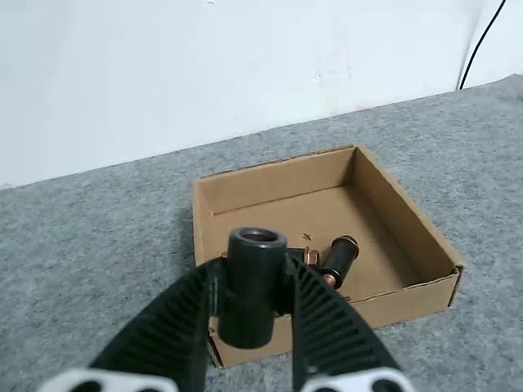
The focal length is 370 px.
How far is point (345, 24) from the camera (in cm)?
43.0
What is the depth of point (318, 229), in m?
0.305
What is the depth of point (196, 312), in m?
0.096
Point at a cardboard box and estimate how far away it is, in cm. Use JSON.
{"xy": [319, 198], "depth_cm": 34.0}
